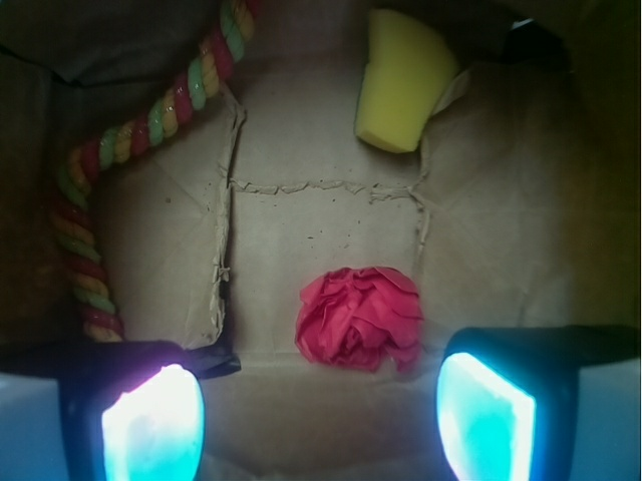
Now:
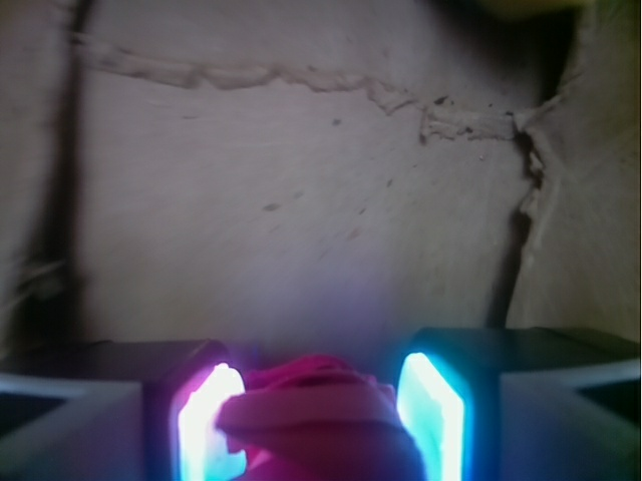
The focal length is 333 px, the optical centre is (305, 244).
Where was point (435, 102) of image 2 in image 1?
[373, 186]
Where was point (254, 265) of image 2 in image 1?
[306, 262]
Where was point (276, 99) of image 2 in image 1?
[308, 195]
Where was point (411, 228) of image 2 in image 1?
[371, 240]
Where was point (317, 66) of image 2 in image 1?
[323, 180]
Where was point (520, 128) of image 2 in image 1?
[409, 192]
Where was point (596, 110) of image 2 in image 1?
[447, 178]
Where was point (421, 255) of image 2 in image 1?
[377, 250]
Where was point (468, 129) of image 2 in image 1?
[389, 195]
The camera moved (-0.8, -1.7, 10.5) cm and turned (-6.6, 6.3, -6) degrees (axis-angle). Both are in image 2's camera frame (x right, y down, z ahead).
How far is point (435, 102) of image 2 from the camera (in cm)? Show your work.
Same point in image 1: (373, 186)
Lens distortion: small
Corrected for the turn = (373, 186) rotated by (6.6, -6.3, 6) degrees = (345, 153)
Disparity in x = 345 - 435 = -90 px
Pixels from centre = 345 - 305 = 40 px
Depth = (focal length * move right - pixels from centre * move ahead) / disparity = (333 * (-0.8) - 40 * 10.5) / (-90) = (-266.4 - 420) / (-90) = -686.4 / (-90) = 7.6 cm
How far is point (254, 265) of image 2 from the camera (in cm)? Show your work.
Same point in image 1: (306, 262)
Lens distortion: small
Corrected for the turn = (306, 262) rotated by (6.6, -6.3, 6) degrees = (269, 222)
Disparity in y = 222 - 265 = -43 px
Pixels from centre = 222 - 244 = -22 px
Depth = (focal length * move down - pixels from centre * move ahead) / disparity = (333 * (-1.7) - (-22) * 10.5) / (-43) = (-566.1 - (-231)) / (-43) = -335.1 / (-43) = 7.8 cm
